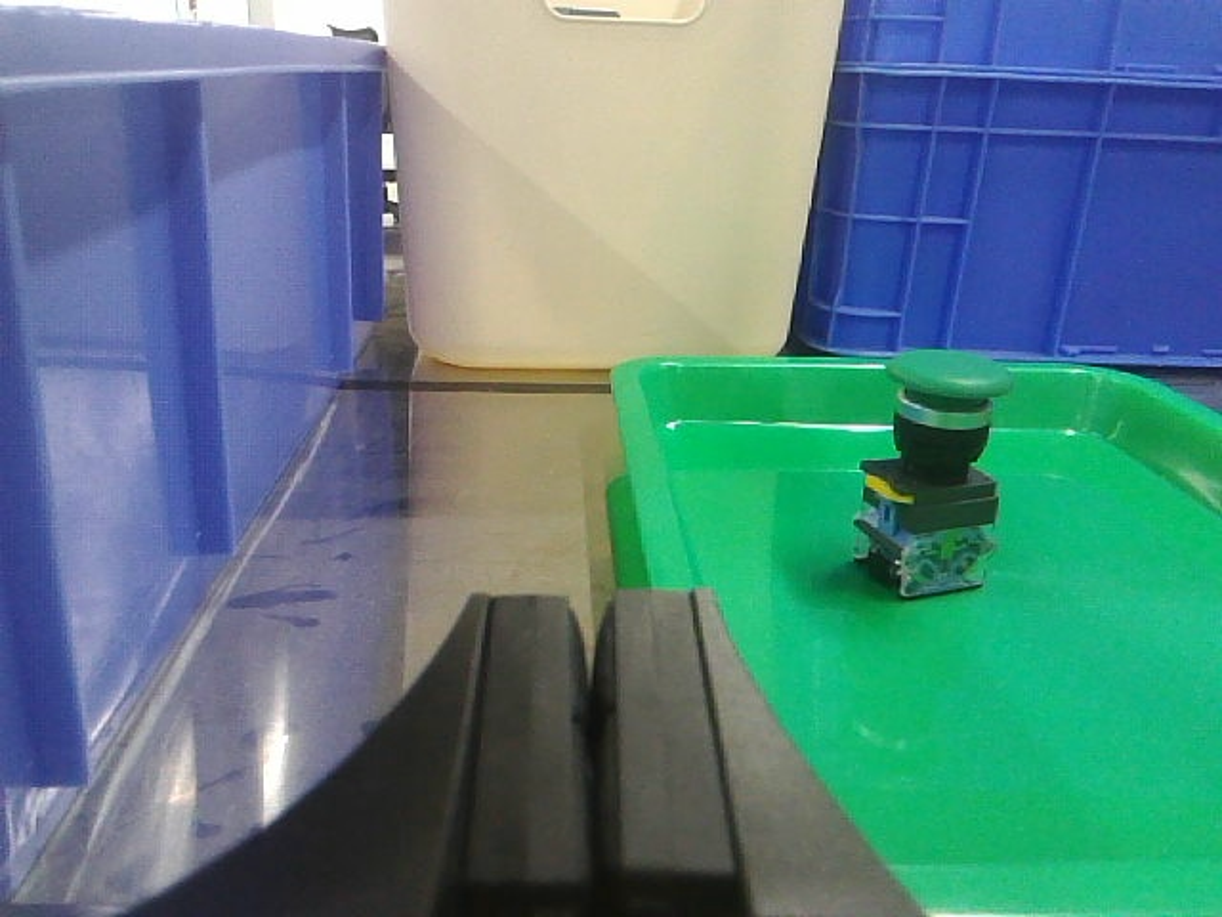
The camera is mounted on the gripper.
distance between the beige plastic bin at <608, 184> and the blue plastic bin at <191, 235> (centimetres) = 27
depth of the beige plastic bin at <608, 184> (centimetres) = 49
